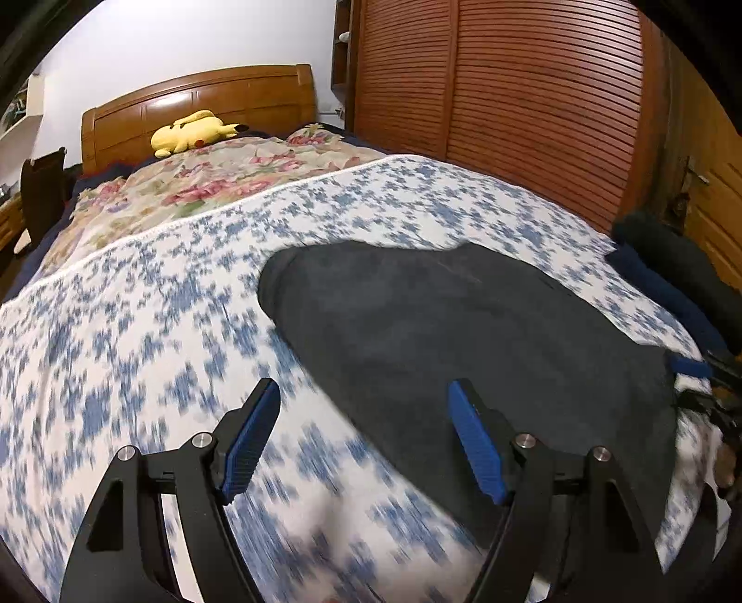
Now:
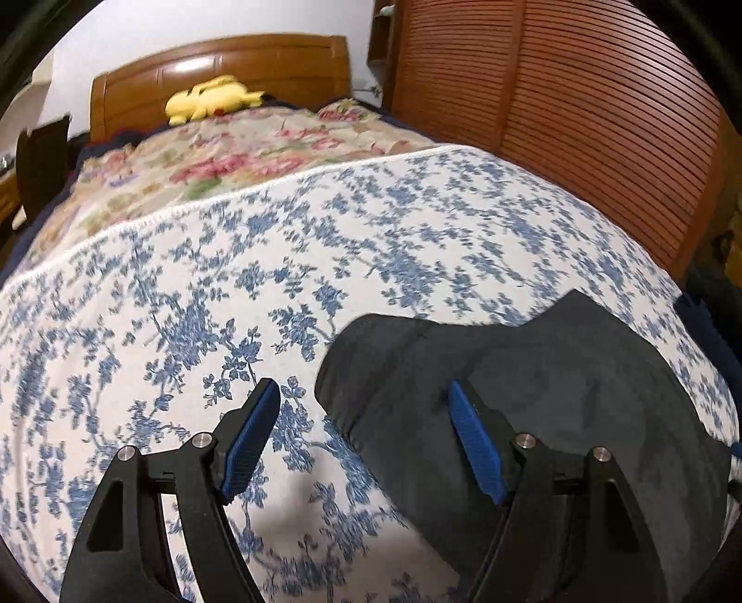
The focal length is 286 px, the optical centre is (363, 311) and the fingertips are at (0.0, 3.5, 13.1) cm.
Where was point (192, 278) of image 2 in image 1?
[186, 264]
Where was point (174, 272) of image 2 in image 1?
[173, 264]
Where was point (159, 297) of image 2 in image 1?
[163, 279]
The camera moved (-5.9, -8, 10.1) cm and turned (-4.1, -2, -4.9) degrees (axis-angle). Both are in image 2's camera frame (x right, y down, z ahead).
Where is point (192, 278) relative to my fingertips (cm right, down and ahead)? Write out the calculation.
In image 1: (186, 264)
Lens distortion: too large to triangulate
Depth by eye ≈ 25.8 cm
Right of the camera ≈ -17.9 cm
Down from the camera ≈ -3.5 cm
Offset = (right, down, depth) - fingertips = (-17.9, -3.5, 25.8) - (0.0, 3.5, 13.1) = (-17.9, -7.0, 12.7) cm
Is that point where the fingertips would close? no
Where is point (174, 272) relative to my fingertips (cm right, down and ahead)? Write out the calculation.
In image 1: (173, 264)
Lens distortion: too large to triangulate
Depth by eye ≈ 26.1 cm
Right of the camera ≈ -20.8 cm
Down from the camera ≈ -4.3 cm
Offset = (right, down, depth) - fingertips = (-20.8, -4.3, 26.1) - (0.0, 3.5, 13.1) = (-20.8, -7.8, 13.0) cm
Is that point where the fingertips would close? no
